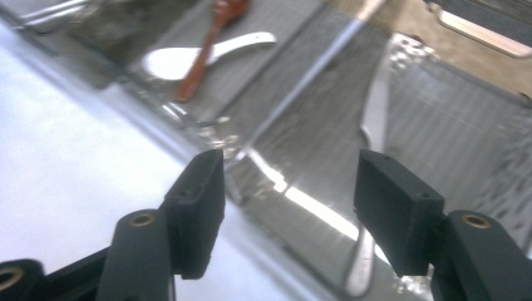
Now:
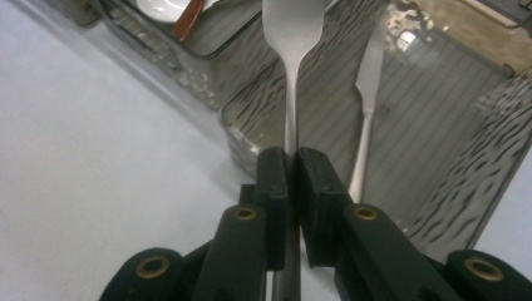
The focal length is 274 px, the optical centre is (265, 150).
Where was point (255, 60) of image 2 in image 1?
[258, 113]
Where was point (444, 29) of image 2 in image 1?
[451, 62]
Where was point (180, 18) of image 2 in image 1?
[184, 76]
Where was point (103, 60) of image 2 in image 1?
[116, 120]
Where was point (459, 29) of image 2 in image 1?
[467, 61]
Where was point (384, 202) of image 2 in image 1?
hidden
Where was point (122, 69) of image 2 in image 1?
[133, 127]
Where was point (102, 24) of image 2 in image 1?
[115, 85]
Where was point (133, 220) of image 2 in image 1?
hidden
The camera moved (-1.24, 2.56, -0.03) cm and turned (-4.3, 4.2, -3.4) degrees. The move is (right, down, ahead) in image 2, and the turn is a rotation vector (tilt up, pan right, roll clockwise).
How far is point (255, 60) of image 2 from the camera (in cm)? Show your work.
Match in image 1: (258, 113)
Lens distortion: small
With the camera's turn undone = (258, 113) rotated by (4.3, -4.2, 3.4) degrees = (240, 91)
Parallax in y = 91 − 60 = 31 px
Pixels from centre = 91 − 150 = -59 px
Depth = (focal length × move down − pixels from centre × move ahead) / parallax = (274 × 2.56 − (-59) × (-0.03)) / 31 = (701.44 − 1.77) / 31 = 699.67 / 31 = 22.6 cm
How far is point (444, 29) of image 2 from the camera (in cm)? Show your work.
Match in image 1: (451, 62)
Lens distortion: small
With the camera's turn undone = (451, 62) rotated by (4.3, -4.2, 3.4) degrees = (432, 54)
Parallax in y = 54 − 29 = 25 px
Pixels from centre = 54 − 150 = -96 px
Depth = (focal length × move down − pixels from centre × move ahead) / parallax = (274 × 2.56 − (-96) × (-0.03)) / 25 = (701.44 − 2.88) / 25 = 698.56 / 25 = 27.9 cm
